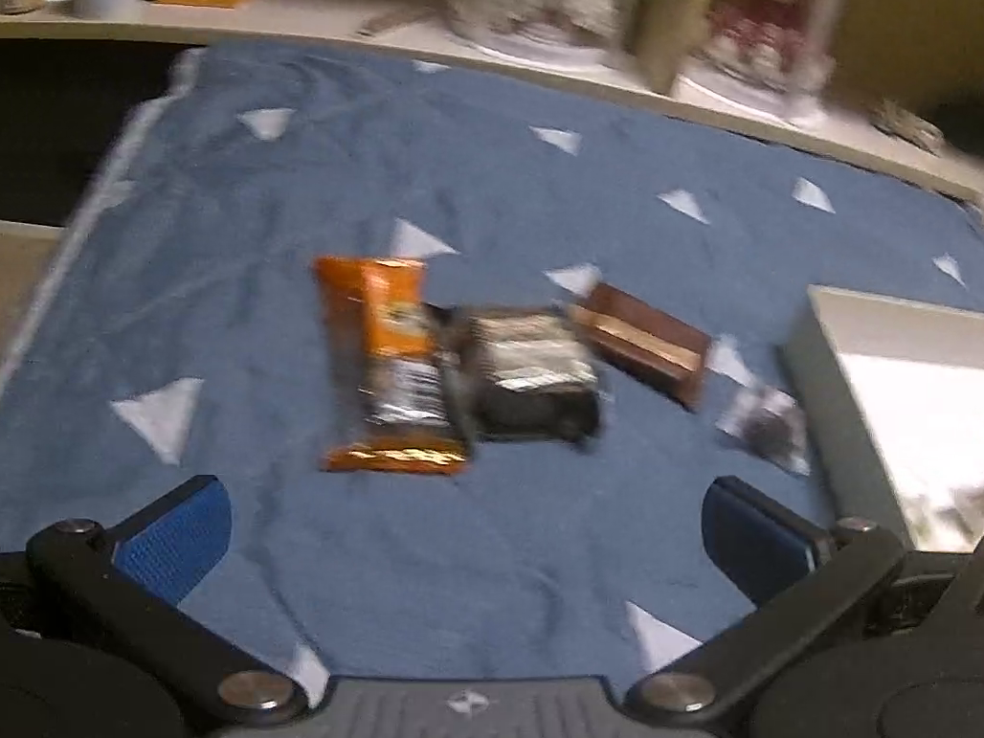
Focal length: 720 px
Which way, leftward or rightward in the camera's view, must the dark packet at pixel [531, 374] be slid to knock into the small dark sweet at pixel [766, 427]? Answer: rightward
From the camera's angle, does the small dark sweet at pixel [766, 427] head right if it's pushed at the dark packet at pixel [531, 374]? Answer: no
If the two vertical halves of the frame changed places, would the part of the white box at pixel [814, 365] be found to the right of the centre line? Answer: no
